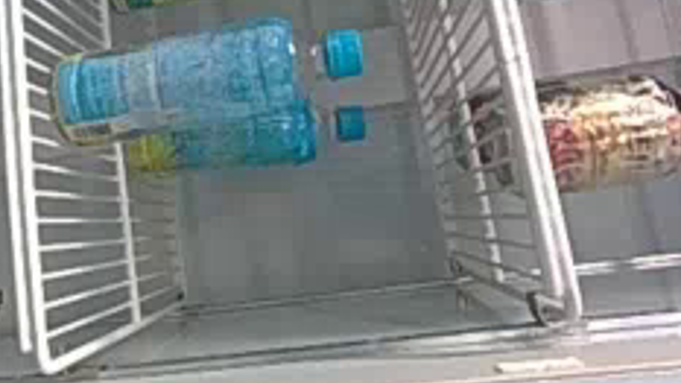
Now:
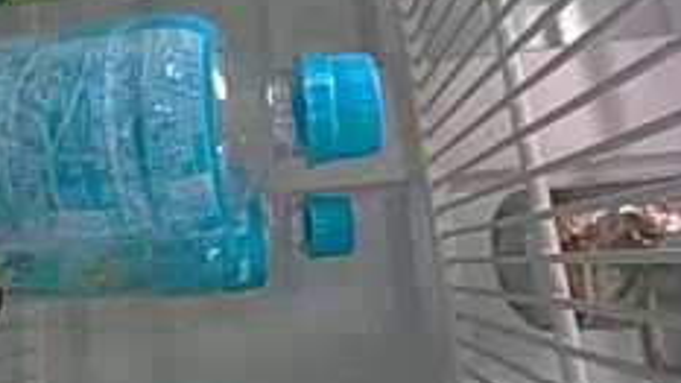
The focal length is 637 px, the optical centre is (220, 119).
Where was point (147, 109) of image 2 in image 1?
[264, 60]
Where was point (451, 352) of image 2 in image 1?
[436, 203]
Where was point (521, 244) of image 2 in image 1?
[458, 124]
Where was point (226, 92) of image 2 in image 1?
[295, 51]
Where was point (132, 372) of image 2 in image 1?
[234, 234]
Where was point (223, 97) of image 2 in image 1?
[293, 53]
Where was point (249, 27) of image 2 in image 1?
[297, 4]
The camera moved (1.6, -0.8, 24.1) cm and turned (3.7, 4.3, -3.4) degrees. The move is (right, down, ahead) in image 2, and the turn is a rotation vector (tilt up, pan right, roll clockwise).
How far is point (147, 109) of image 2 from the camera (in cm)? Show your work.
In image 1: (264, 60)
Lens distortion: small
Without the rotation = (264, 60) rotated by (-3.7, -4.3, 3.4) degrees = (218, 103)
Parallax in x = 218 - 147 = 71 px
Pixels from centre = 218 - 220 = -2 px
Depth = (focal length · move right - pixels from centre · move ahead) / parallax = (637 · 1.6 - (-2) · 24.1) / 71 = (1019.2 - (-48.2)) / 71 = 1067.4 / 71 = 15.0 cm
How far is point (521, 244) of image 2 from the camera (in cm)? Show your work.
In image 1: (458, 124)
Lens distortion: small
Without the rotation = (458, 124) rotated by (-3.7, -4.3, 3.4) degrees = (404, 177)
Parallax in x = 404 - 521 = -117 px
Pixels from centre = 404 - 220 = 184 px
Depth = (focal length · move right - pixels from centre · move ahead) / parallax = (637 · 1.6 - 184 · 24.1) / (-117) = (1019.2 - 4434.4) / (-117) = -3415.2 / (-117) = 29.2 cm
